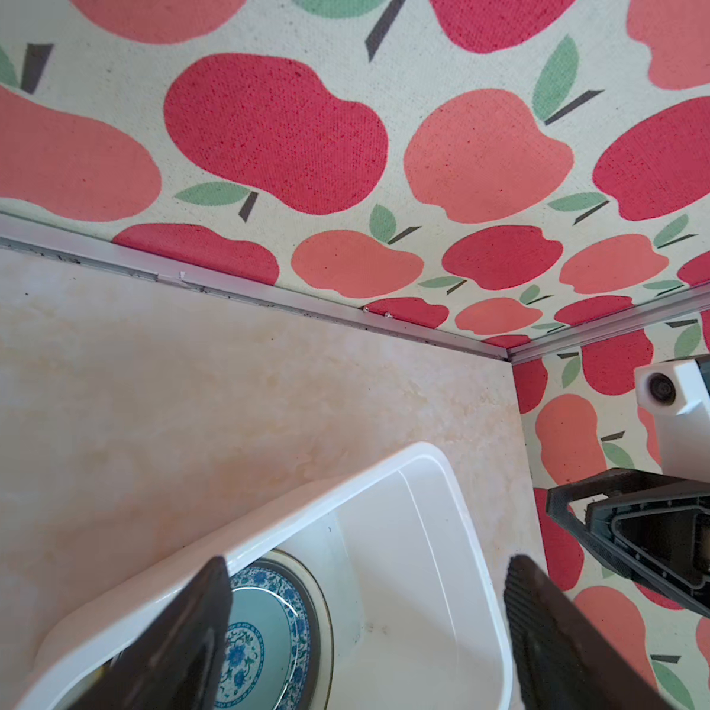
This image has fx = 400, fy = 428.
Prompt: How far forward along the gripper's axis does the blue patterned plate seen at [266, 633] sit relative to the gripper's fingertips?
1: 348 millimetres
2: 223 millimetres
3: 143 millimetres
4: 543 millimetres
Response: 3

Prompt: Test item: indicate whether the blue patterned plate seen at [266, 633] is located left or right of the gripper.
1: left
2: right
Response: 1

